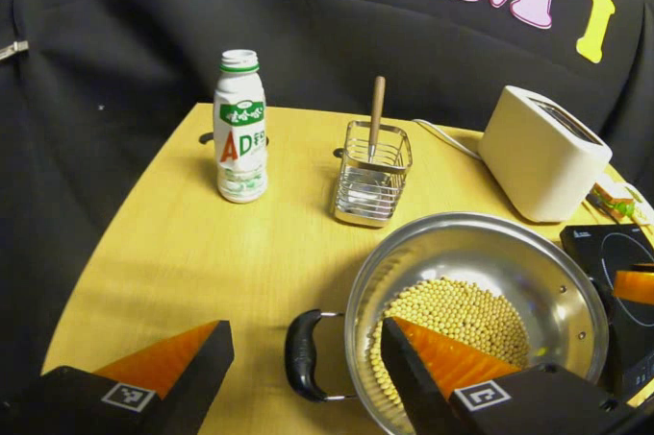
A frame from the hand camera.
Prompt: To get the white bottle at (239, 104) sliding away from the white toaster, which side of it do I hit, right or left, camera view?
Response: right

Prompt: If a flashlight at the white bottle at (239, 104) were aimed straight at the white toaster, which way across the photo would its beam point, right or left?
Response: right

